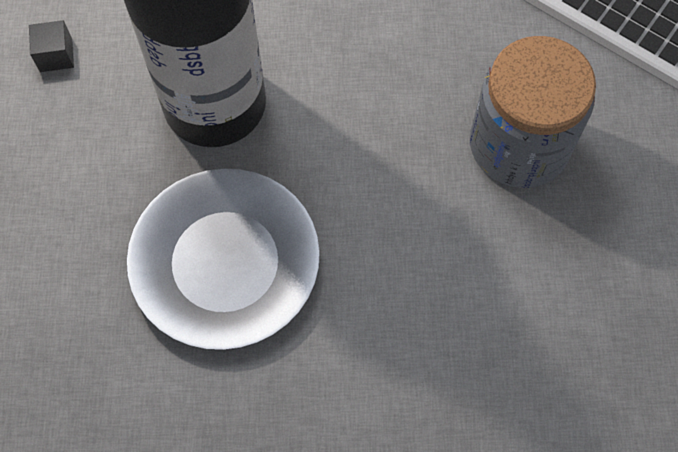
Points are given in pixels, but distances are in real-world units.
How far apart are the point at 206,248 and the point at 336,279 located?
0.11 metres

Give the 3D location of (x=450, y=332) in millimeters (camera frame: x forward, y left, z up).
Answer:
(769, -86, -82)

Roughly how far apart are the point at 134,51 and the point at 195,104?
0.14m

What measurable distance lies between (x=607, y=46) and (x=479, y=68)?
113mm

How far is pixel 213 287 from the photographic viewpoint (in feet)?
2.55

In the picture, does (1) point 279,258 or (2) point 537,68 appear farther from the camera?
(1) point 279,258

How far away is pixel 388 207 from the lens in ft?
2.65

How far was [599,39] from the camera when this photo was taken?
0.86m

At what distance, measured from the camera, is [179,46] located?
2.239ft

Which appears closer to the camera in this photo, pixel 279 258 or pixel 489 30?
pixel 279 258

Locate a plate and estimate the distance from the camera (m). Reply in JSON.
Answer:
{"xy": [222, 258], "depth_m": 0.787}

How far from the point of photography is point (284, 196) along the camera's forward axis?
31.28 inches

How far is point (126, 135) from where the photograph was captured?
0.83 metres

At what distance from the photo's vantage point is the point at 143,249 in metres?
0.78

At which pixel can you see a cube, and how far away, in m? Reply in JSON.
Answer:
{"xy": [51, 46], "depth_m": 0.830}

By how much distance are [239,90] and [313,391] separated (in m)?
0.24

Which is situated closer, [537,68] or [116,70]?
[537,68]

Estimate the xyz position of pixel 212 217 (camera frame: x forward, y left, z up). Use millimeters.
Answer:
(800, 102, 7)

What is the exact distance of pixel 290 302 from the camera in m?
0.76
